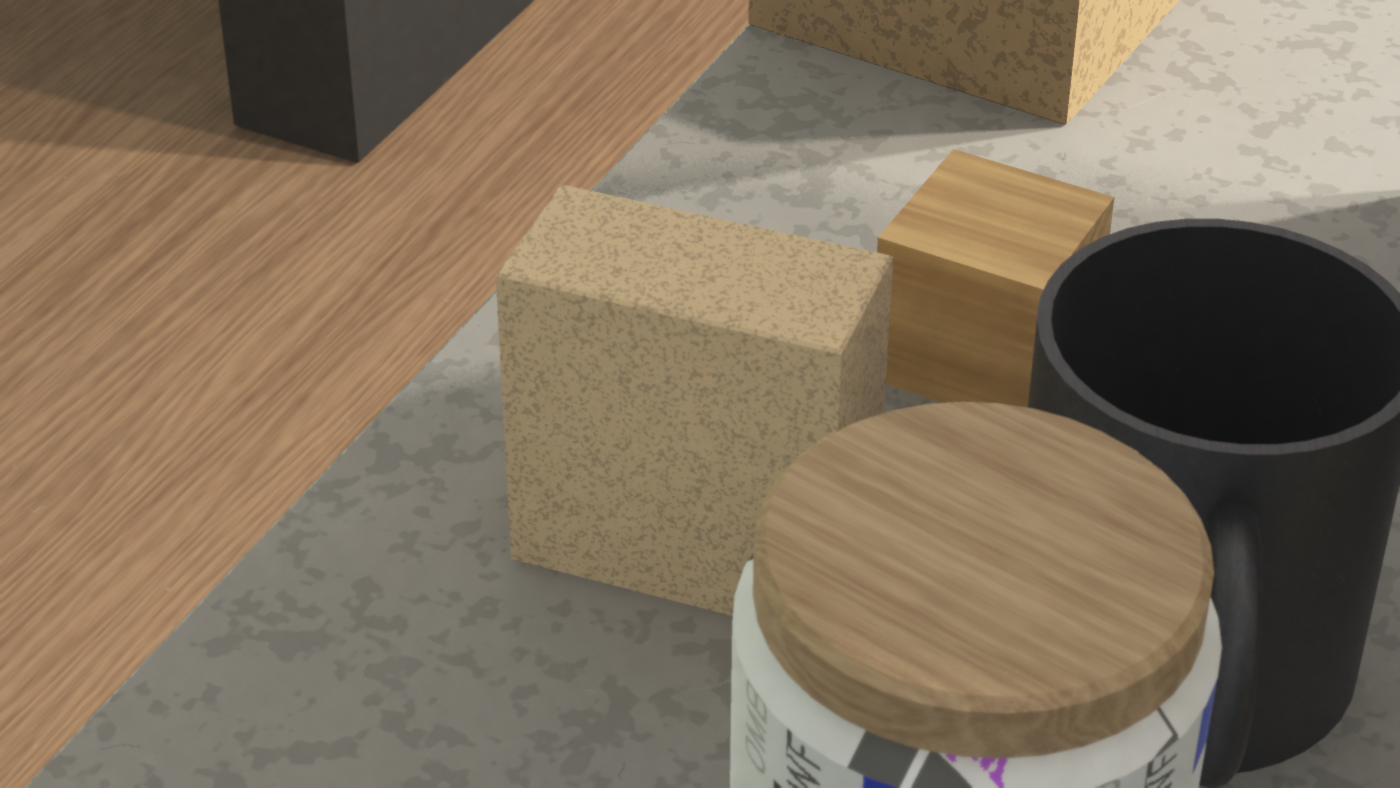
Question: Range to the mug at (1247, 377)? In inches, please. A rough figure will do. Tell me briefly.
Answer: It's 24 in away.

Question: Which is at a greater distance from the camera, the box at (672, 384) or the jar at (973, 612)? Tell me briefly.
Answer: It would be the box.

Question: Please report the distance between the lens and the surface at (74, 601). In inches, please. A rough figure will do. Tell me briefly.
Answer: It's roughly 61 in from the lens.

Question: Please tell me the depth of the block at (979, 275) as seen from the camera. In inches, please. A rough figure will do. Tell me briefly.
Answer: About 26 in from the camera.

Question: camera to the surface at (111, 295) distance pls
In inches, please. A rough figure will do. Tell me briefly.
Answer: Approximately 70 in.

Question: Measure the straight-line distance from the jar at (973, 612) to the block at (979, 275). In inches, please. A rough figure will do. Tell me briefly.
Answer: I'd say 8 in.

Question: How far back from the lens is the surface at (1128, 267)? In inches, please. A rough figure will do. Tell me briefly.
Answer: Around 24 in.

